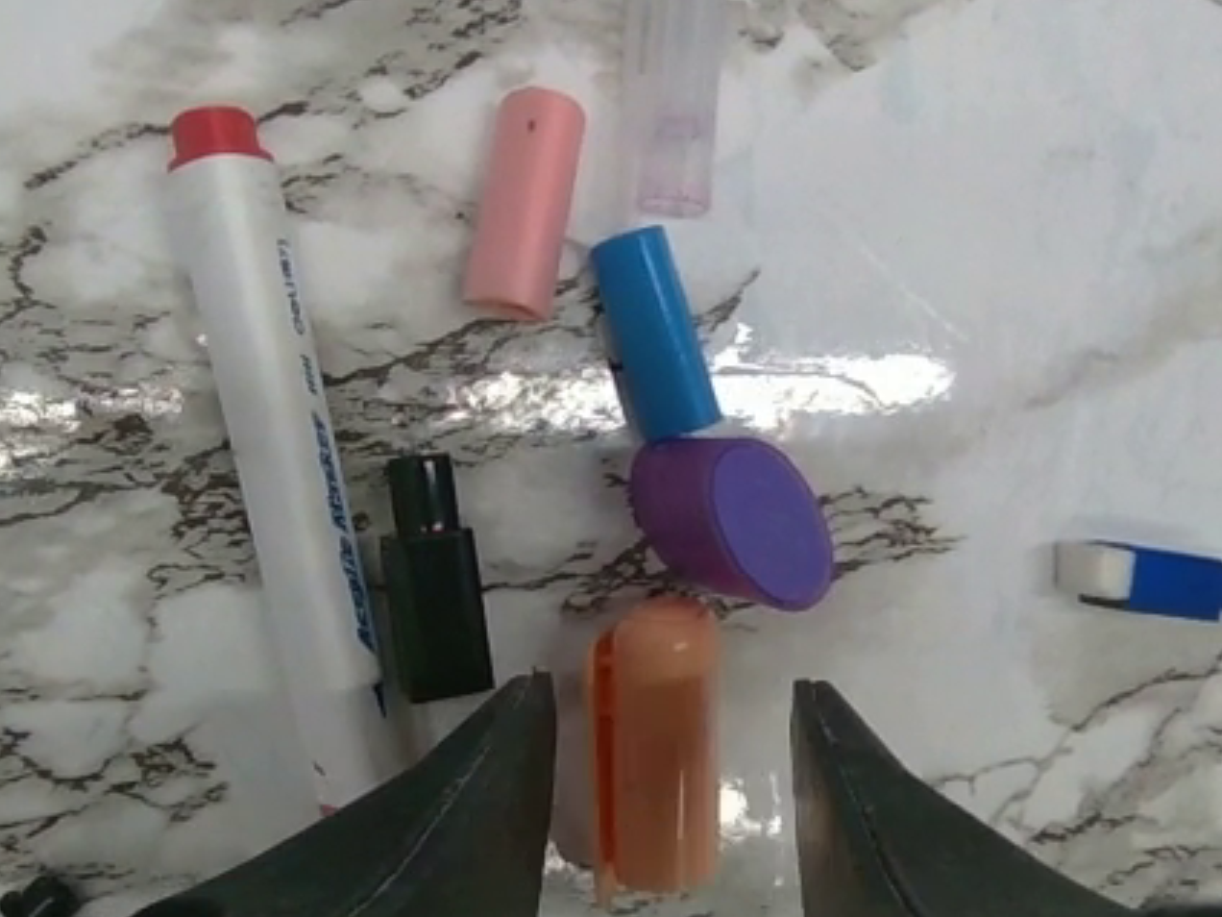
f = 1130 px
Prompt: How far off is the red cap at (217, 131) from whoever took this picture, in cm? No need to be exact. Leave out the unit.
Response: 14

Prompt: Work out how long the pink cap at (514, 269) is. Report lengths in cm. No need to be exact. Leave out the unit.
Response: 3

